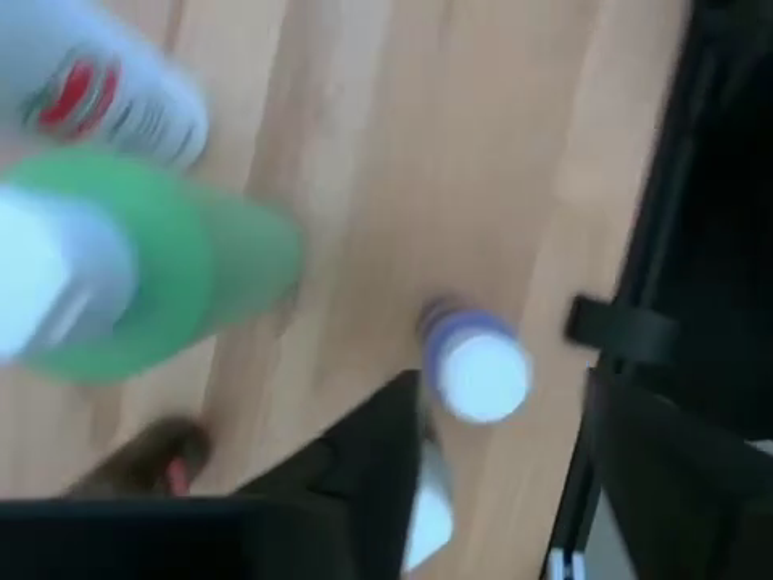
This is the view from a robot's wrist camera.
[request] distance left right from fingers to the small purple bottle at pixel column 477, row 363?
[reply] 0.1 inches to the left
[request] Looking down the gripper's axis, how far ahead of the tips is the small purple bottle at pixel column 477, row 363?
[reply] approximately 1.7 inches
